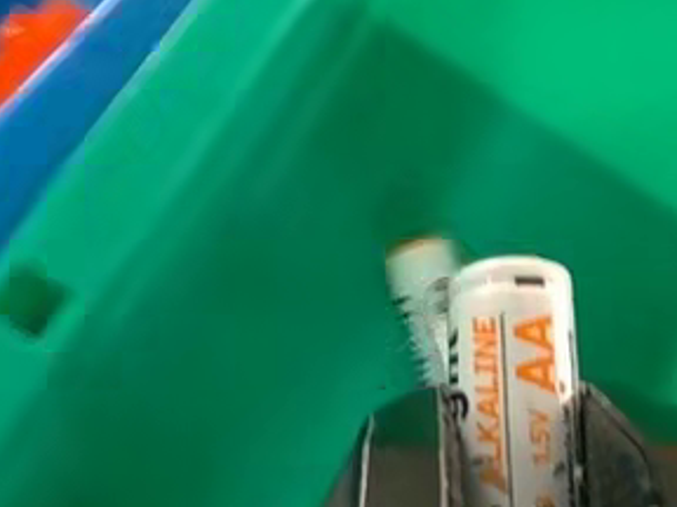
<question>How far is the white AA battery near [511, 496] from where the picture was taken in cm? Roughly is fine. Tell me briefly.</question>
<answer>Looks like 9 centimetres.</answer>
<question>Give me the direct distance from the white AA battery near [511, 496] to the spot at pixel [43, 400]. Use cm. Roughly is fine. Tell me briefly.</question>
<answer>Around 5 centimetres, point to point.</answer>
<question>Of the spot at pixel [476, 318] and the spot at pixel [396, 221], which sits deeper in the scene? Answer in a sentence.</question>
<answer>It would be the spot at pixel [396, 221].</answer>
